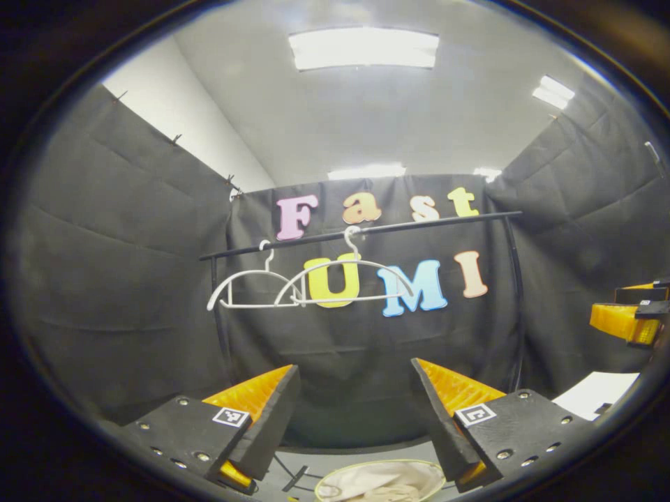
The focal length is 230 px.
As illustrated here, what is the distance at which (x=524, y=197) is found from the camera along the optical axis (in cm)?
100.3

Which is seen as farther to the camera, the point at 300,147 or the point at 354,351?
the point at 300,147

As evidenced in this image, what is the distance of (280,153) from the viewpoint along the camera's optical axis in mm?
2691

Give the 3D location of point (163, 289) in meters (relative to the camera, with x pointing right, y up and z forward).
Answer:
(-0.792, -0.194, 0.788)

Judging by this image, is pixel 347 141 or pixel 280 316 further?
pixel 347 141

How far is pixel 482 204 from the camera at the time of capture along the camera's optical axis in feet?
3.863

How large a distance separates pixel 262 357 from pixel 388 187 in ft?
4.660

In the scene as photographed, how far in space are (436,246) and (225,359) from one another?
46.48 inches

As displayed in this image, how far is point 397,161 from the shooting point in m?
2.635

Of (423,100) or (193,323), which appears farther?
(423,100)

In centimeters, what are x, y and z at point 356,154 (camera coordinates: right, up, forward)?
(26.5, 142.0, 263.0)

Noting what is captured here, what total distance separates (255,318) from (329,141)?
238.9 cm

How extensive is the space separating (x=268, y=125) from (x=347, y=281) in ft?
7.659

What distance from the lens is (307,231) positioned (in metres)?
1.389

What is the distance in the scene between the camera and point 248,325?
1134 mm

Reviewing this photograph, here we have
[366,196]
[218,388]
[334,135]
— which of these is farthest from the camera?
[334,135]

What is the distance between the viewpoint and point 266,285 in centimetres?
123.7

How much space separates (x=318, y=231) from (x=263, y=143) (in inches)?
80.04

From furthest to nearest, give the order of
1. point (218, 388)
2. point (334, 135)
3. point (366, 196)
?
point (334, 135) > point (366, 196) > point (218, 388)

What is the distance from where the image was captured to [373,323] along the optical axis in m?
1.058

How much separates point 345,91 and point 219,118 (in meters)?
1.399

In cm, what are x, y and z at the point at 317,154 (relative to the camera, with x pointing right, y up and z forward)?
(-25.3, 144.8, 269.5)

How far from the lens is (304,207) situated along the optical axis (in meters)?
1.452
